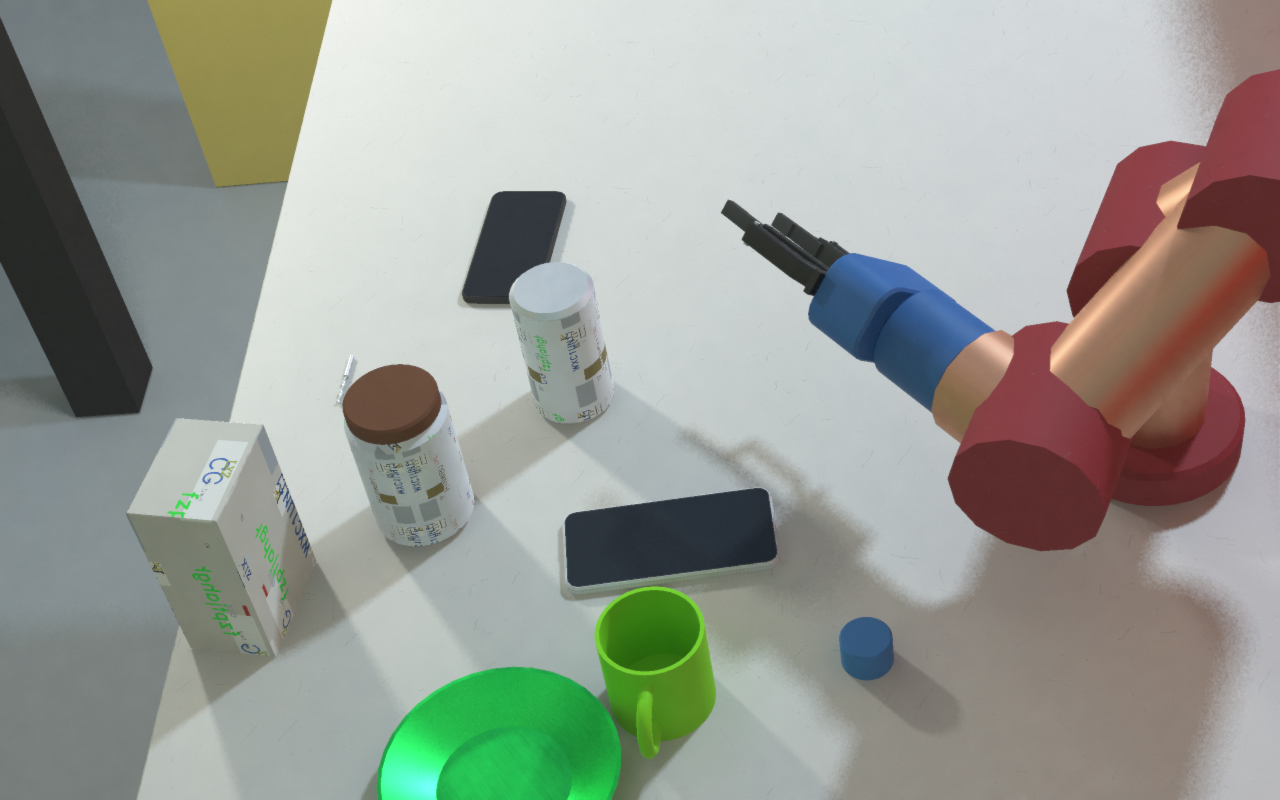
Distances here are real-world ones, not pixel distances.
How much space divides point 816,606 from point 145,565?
1518mm

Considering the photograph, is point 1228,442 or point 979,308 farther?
point 979,308

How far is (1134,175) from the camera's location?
1.322m

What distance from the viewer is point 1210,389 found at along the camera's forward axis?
1445 millimetres

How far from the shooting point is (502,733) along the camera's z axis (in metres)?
1.349

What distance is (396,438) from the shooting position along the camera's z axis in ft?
4.588

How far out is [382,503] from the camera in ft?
4.763

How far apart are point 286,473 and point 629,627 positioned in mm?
362

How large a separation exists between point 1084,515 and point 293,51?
82.17 inches

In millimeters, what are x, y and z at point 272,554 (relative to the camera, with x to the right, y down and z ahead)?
(-267, 112, 1410)

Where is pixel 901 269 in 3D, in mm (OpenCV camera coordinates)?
(187, -93, 1386)

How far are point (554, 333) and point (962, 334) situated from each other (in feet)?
1.089

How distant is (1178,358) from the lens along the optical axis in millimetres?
1239

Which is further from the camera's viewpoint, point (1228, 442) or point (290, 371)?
point (290, 371)

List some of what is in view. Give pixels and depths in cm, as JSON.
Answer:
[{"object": "mug", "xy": [653, 645], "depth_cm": 137.2}, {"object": "jar", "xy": [407, 454], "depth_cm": 140.8}]

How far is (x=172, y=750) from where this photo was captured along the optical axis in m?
1.381

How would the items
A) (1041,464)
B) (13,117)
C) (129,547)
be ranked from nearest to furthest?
(1041,464) < (13,117) < (129,547)

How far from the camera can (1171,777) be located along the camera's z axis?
126.0 cm
